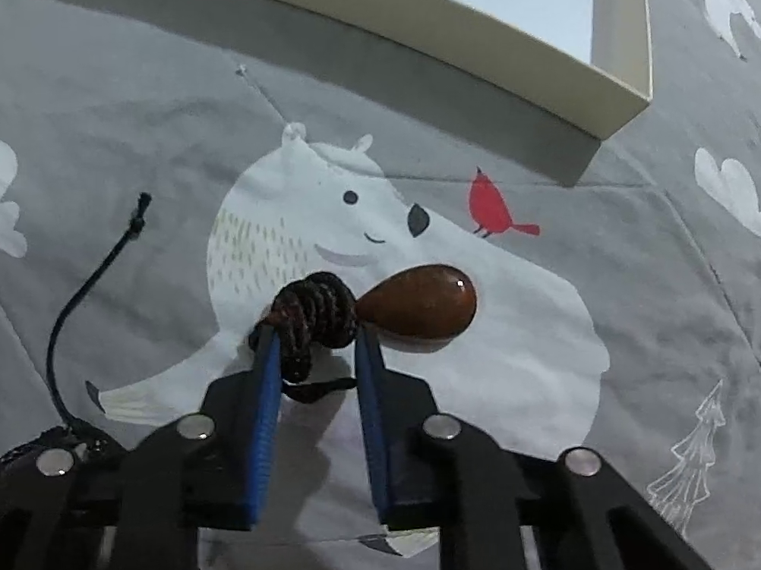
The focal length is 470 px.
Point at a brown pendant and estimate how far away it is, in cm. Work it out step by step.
Position in the image: (425, 309)
Opposite edges: (414, 266), (419, 343)
Size in pixels = sqrt((419 - 414)**2 + (343 - 266)**2) = 77 px
Real size ~ 2.4 cm
Depth = focal length * real size / size in pixels = 470 * 2.4 / 77 = 14.6 cm
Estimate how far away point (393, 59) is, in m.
0.170
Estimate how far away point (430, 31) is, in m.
0.156
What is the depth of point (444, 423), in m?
0.080
